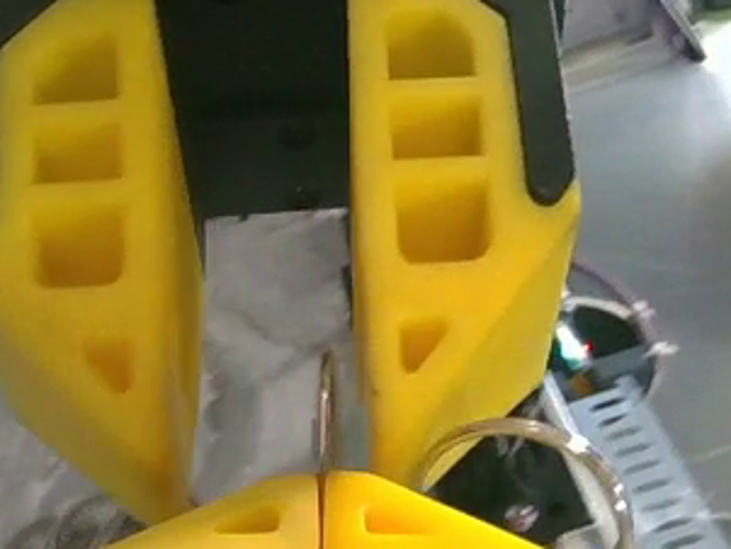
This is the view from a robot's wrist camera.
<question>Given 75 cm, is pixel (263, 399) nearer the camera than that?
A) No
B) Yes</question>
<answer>B) Yes</answer>
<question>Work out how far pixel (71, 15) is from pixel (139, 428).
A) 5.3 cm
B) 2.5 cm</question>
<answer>A) 5.3 cm</answer>
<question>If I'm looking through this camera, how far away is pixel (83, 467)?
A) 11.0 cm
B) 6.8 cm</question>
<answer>A) 11.0 cm</answer>
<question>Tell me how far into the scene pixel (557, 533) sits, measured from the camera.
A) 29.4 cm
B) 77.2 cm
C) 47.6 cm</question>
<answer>C) 47.6 cm</answer>
